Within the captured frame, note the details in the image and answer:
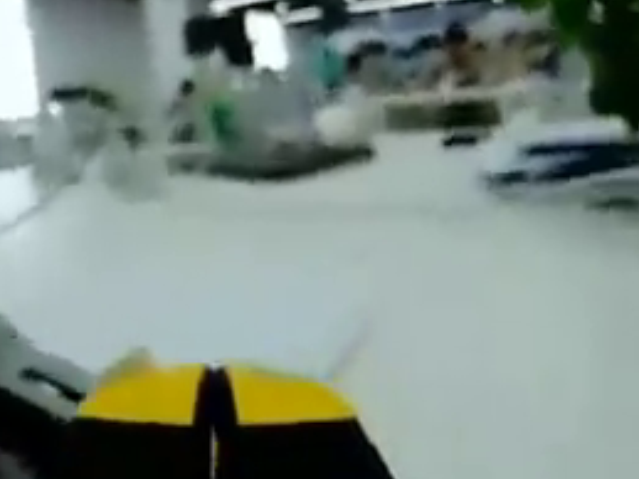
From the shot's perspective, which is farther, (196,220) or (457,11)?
(457,11)

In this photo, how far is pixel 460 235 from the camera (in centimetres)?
43.8

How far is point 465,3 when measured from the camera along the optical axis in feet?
16.299

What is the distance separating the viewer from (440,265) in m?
0.375

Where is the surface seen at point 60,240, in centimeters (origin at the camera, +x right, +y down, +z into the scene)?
(-26.8, 0.9, 50.4)

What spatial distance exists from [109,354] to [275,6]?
535.7cm

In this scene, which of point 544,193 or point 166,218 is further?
point 166,218

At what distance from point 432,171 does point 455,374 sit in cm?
51.2

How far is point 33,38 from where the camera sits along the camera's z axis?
4.443 m

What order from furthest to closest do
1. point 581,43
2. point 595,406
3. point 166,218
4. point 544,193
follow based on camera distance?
point 166,218, point 544,193, point 581,43, point 595,406

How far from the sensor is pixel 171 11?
5095 mm

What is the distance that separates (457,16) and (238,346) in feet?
17.982

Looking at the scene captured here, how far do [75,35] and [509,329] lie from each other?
578.9cm

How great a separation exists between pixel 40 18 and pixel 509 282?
18.355ft

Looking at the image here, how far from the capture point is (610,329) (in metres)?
0.248

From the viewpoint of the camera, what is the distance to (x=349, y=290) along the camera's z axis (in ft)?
1.146

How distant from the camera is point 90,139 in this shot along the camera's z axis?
2.793ft

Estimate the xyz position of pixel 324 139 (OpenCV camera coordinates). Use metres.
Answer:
(0.010, -0.170, 0.888)

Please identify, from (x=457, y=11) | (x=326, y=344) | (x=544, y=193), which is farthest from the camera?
(x=457, y=11)

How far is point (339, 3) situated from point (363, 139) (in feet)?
15.120

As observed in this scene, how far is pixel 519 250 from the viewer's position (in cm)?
38.4

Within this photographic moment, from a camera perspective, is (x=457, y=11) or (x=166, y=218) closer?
(x=166, y=218)

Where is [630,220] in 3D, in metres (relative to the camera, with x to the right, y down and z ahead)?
(0.272, -0.001, 0.400)
